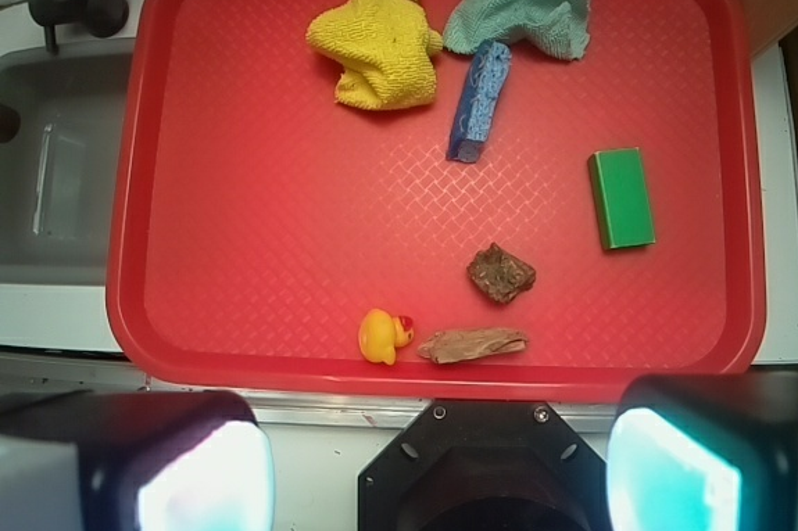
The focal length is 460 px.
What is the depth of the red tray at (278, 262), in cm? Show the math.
True span ~ 40.2 cm
Edges: (121, 154), (757, 174)
Span in the image = sqrt((757 - 121)**2 + (174 - 154)**2) = 636 px
Distance from the camera = focal length * true span / span in the image = 460 * 40.2 / 636 = 29.1 cm
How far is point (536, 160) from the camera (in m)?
0.292
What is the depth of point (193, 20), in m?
0.304
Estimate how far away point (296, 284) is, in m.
0.286
